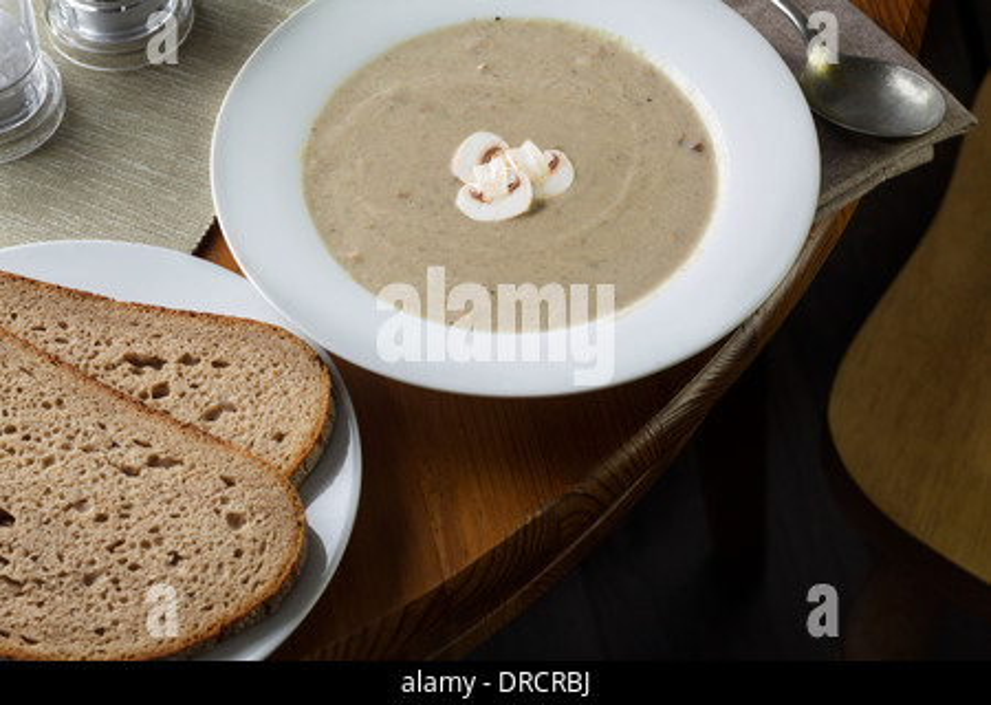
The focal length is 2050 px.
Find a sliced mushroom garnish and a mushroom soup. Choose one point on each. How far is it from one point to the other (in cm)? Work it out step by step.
Sliced mushroom garnish: pixel (507, 177), depth: about 79.7 cm
Mushroom soup: pixel (512, 164), depth: about 80.0 cm
Offset in the image plane: about 0.6 cm
Depth offset = 80.0 - 79.7 = 0.3 cm
Straight-line distance = sqrt(offset in the image plane^2 + depth offset^2) = sqrt(0.6^2 + 0.3^2) = 0.7 cm
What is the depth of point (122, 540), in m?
0.741
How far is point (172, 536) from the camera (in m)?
0.742
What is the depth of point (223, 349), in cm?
78.8
